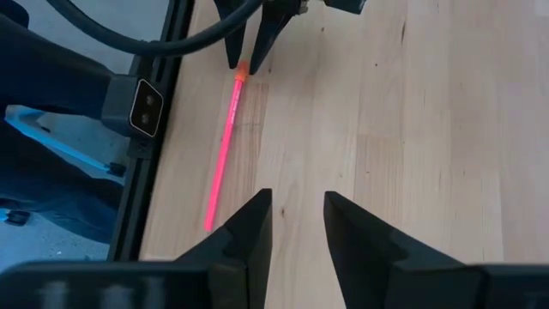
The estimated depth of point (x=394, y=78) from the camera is 0.290 meters.
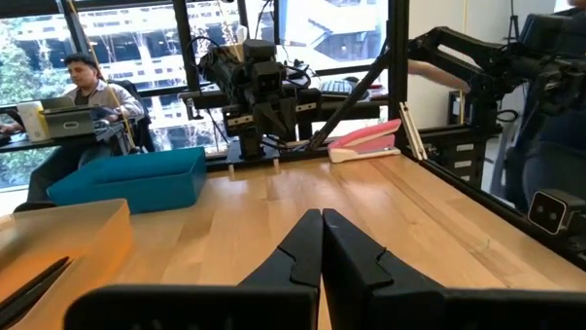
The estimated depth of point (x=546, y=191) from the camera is 0.388 meters.
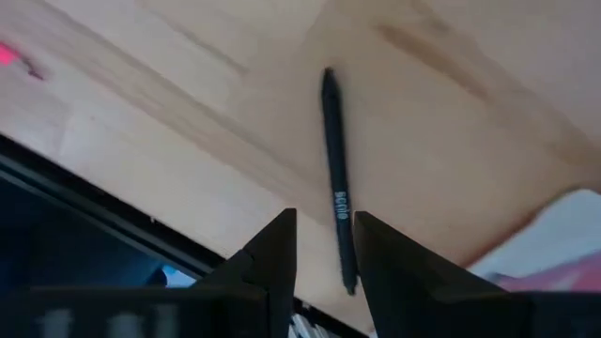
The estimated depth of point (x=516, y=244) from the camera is 0.171 meters.
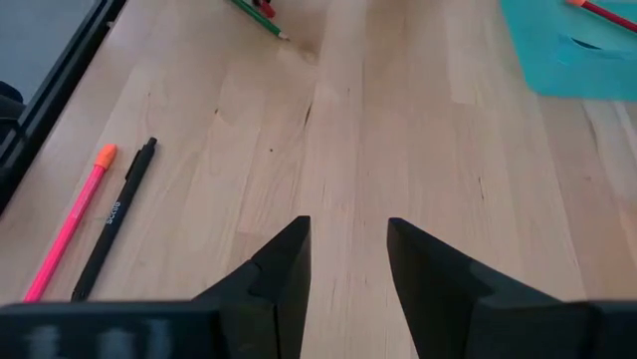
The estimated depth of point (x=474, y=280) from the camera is 0.066 meters.
